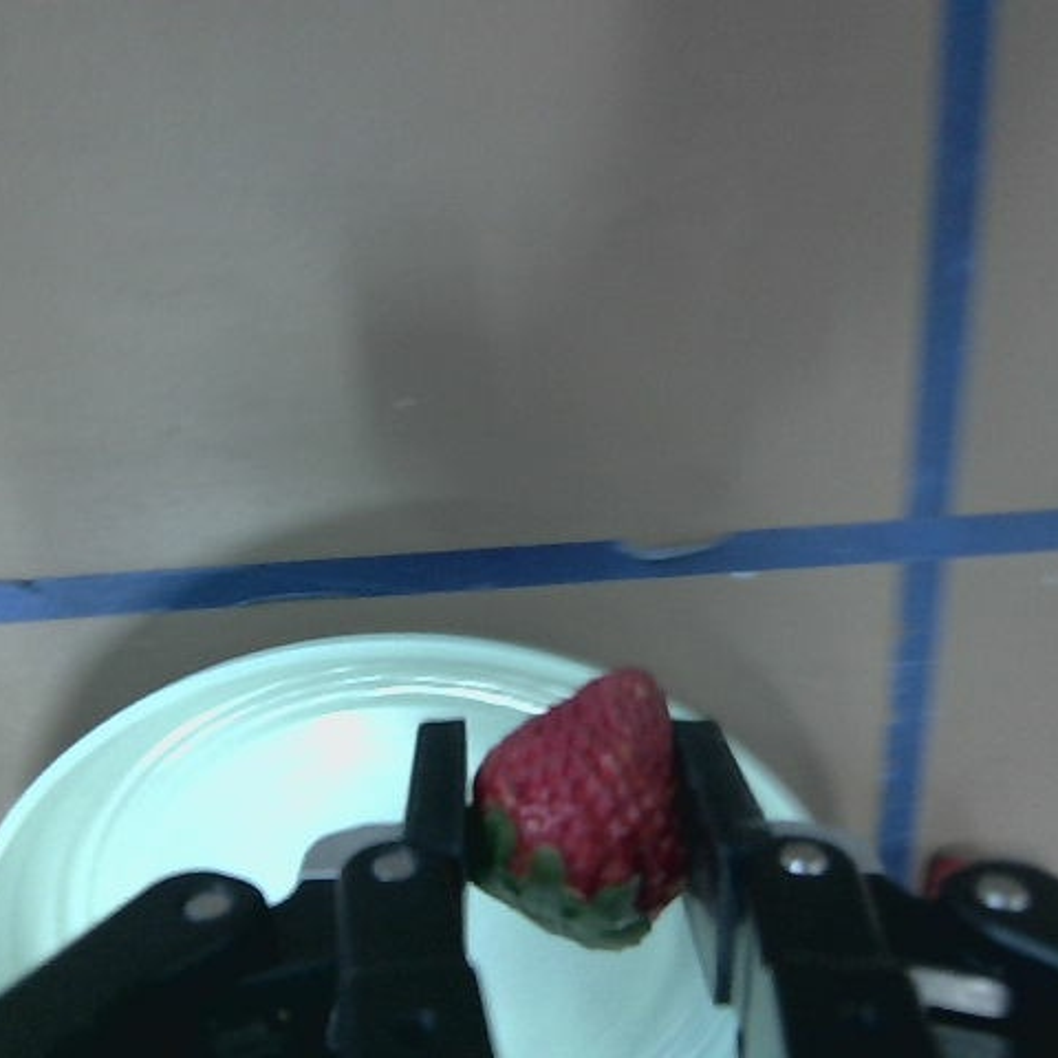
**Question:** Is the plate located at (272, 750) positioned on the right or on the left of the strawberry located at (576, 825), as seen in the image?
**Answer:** Left.

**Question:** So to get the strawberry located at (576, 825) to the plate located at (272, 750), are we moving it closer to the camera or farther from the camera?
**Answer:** Farther.

